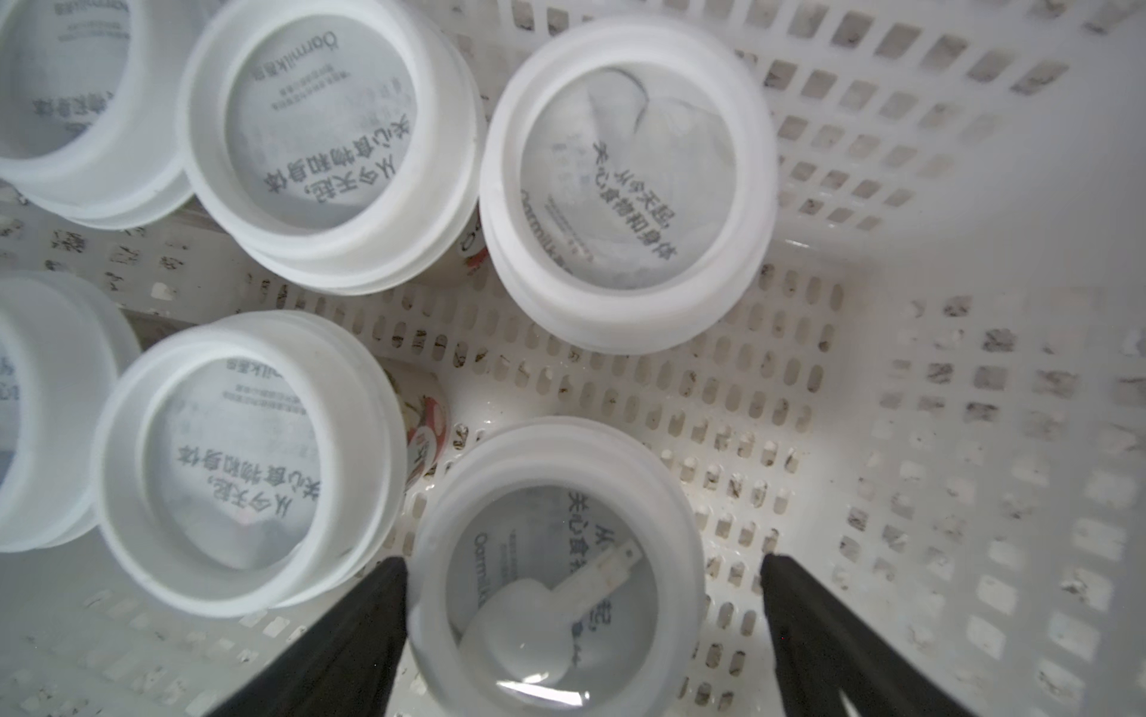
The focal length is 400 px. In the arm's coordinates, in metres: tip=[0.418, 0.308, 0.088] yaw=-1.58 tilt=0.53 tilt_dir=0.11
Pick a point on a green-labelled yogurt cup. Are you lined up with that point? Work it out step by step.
Green-labelled yogurt cup: pixel (558, 559)
Going straight down, the gripper lands at: (578, 584)
Offset right in the picture ≈ -0.005 m
Offset up in the picture ≈ 0.007 m
Picture right, in the arm's axes = (cos(yaw), sin(yaw)) = (cos(-1.58), sin(-1.58)) = (-0.009, -1.000)
Picture up, in the arm's axes = (-sin(yaw), cos(yaw)) = (1.000, -0.009)
Move = offset right · picture right + offset up · picture up = -0.005 · (-0.009, -1.000) + 0.007 · (1.000, -0.009) = (0.007, 0.005) m
New position = tip + move = (0.418, 0.308) + (0.007, 0.005) = (0.425, 0.313) m
Distance to move = √(0.007² + 0.005²) = 0.009 m
Lined up (within 0.02 m)? 0.009 < 0.02, so yes
